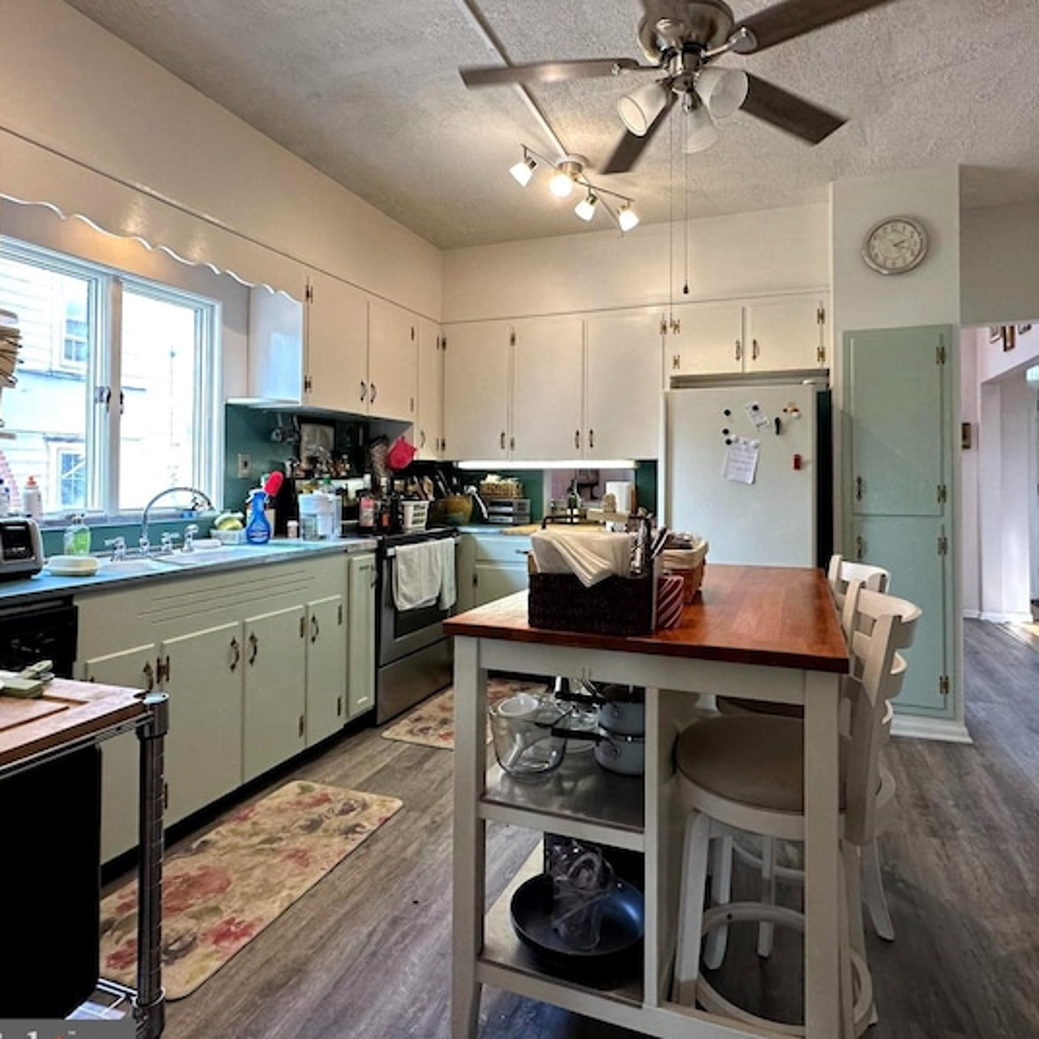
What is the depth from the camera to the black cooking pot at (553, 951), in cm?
154.8
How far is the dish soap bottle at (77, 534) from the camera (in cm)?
239.3
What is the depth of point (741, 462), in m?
3.463
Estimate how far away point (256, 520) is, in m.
3.189
